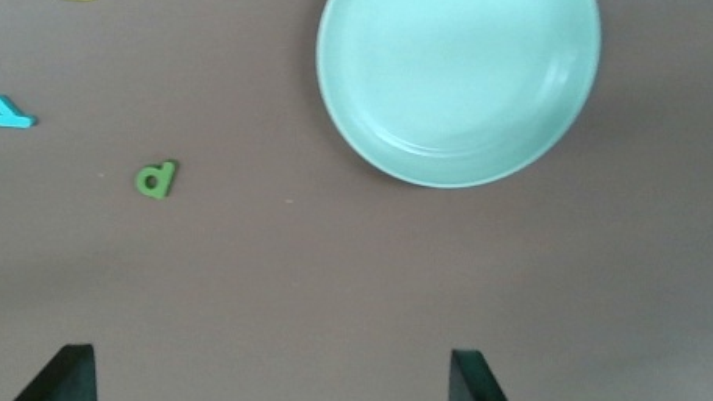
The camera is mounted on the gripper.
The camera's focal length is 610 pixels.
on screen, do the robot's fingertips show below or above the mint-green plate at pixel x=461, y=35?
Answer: below
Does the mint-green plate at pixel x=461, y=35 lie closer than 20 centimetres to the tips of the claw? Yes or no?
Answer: no
